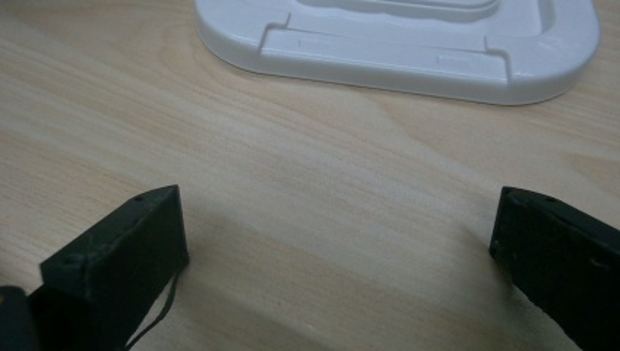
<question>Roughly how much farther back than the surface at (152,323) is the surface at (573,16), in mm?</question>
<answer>39</answer>
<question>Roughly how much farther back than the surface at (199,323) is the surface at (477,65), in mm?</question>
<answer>30</answer>
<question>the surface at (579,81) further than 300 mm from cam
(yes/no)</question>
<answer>No</answer>
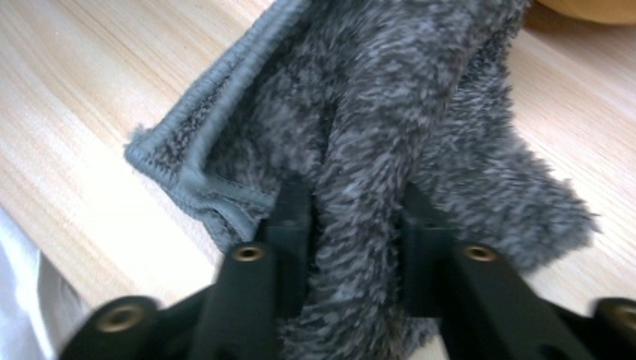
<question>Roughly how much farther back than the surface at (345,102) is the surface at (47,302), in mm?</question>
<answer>31</answer>
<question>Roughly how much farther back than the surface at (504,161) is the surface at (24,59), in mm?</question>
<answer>42</answer>
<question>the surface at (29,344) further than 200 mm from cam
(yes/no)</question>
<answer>No</answer>
